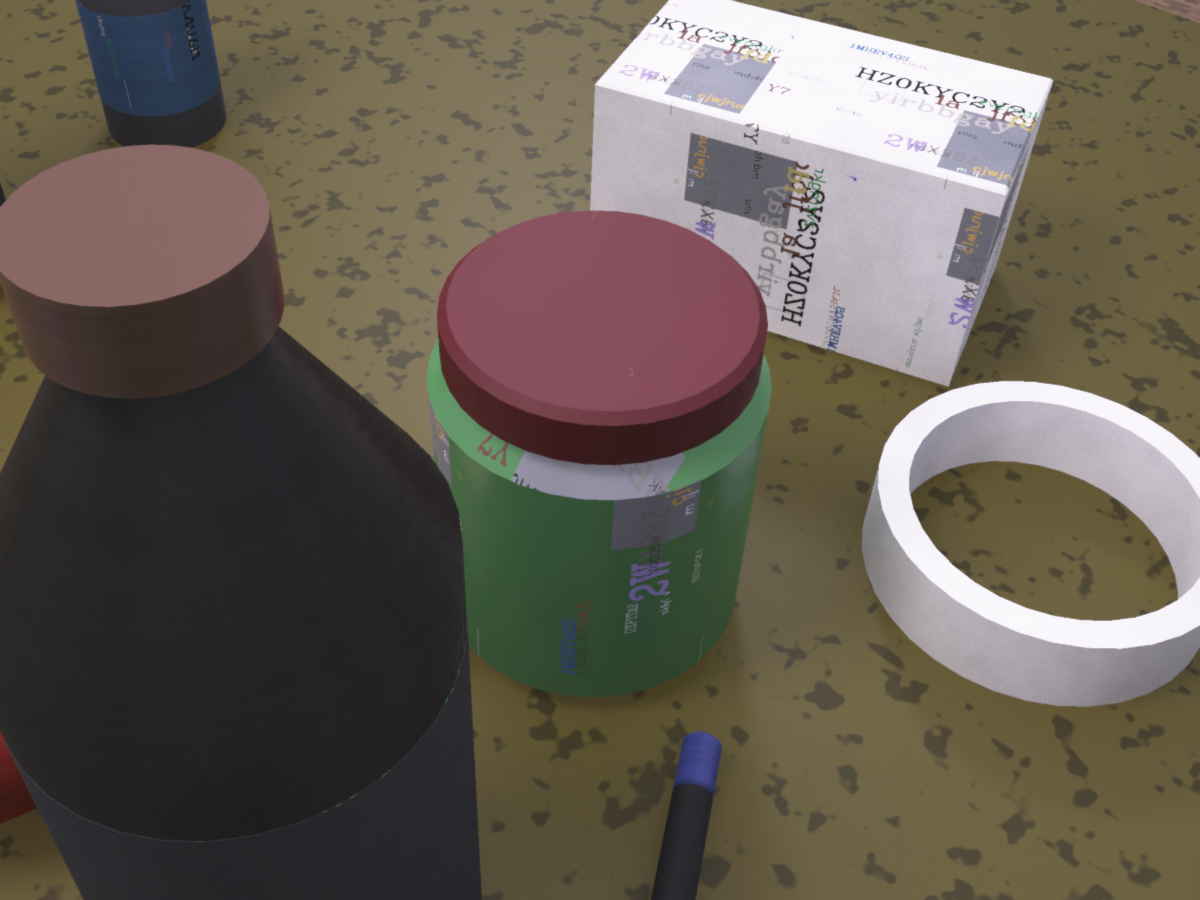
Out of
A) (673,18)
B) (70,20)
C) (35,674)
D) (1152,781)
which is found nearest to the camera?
(35,674)

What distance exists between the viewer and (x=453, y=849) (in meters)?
0.225

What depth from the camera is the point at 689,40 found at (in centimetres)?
41.3

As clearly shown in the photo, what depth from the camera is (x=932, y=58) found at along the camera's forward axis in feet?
1.349

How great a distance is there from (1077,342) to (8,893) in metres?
0.337

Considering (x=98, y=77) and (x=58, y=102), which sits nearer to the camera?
(x=98, y=77)

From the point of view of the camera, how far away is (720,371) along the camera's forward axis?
0.894 feet

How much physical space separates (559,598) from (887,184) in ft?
0.521

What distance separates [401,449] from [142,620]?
0.044 meters

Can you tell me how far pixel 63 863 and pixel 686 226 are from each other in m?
0.244

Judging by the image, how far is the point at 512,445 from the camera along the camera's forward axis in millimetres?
277

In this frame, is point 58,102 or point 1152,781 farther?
point 58,102

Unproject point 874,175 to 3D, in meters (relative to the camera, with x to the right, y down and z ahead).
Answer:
(0.076, -0.076, 0.376)

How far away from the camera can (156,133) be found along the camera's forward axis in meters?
0.480

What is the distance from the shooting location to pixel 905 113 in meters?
0.389

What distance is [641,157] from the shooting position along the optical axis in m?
0.405

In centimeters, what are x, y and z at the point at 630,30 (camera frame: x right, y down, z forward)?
(1.3, -17.3, 56.0)

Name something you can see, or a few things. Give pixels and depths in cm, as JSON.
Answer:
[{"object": "bottle", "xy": [218, 566], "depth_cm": 16.1}]
